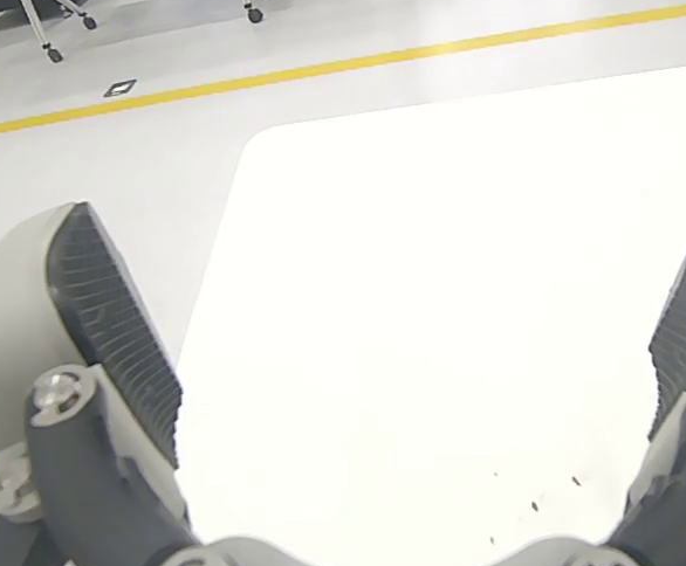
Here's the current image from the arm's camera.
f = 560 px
Query: Can you tell how far the spot at (73, 77) is from the camera?
1) 1.34m 2) 2.59m 3) 9.73m 4) 5.02m
Result: 2
Query: I want to know how far the spot at (526, 27) is from the camera.
1) 1.95m 2) 9.32m 3) 4.26m 4) 0.89m
Result: 1
Query: How much distance separates the camera from the spot at (182, 75)?
1) 2.34m 2) 3.74m
Result: 1
Query: Is it more than 0.44m from the camera to the spot at (535, 456)?
1) No 2) Yes
Result: 1
Query: How much distance separates the camera from the spot at (628, 457)?
1) 0.13m 2) 0.27m
Result: 2
Query: Is the spot at (354, 423) less than 0.25m out from the lens?
1) Yes 2) No
Result: 2
Query: Compute the norm of the vector from the spot at (526, 27) to the spot at (182, 75).
1) 0.39m 2) 0.21m 3) 0.75m 4) 1.41m
Result: 4
Query: Compute the norm of the vector from the spot at (656, 5) to the spot at (535, 456).
1) 4.14m 2) 2.18m
Result: 2
